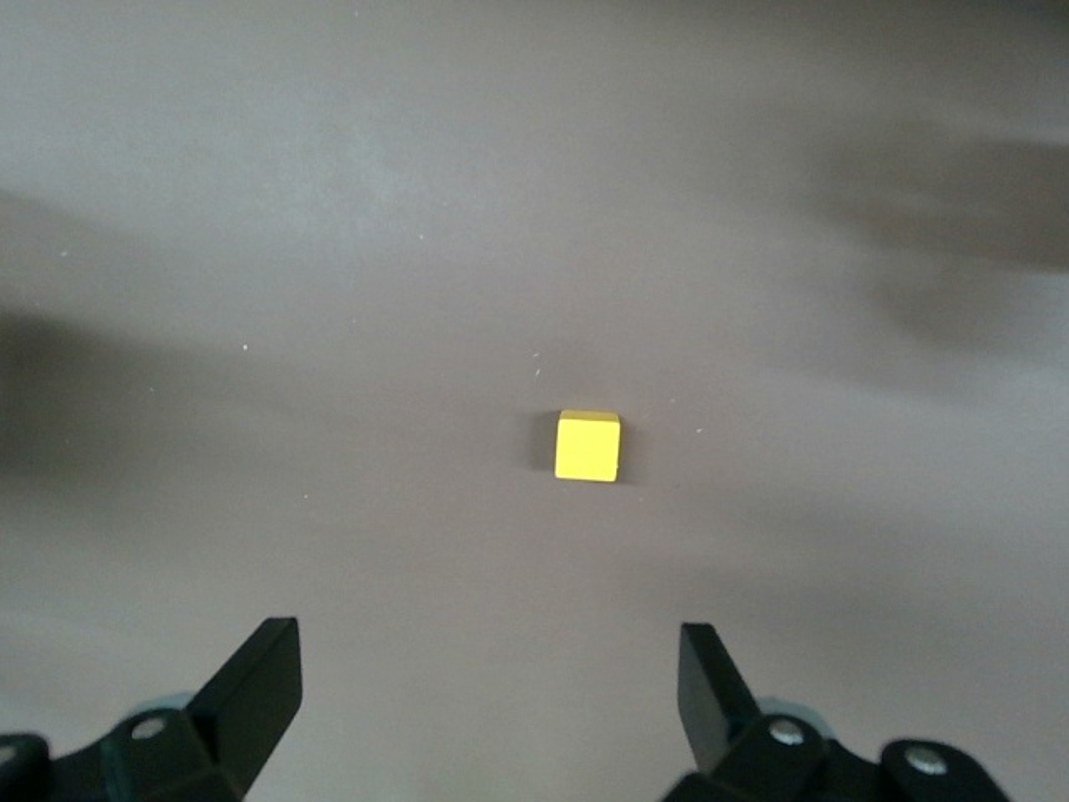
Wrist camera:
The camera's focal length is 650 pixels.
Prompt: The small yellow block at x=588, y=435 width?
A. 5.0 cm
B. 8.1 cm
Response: A

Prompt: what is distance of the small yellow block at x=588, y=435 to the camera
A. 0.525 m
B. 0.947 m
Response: A

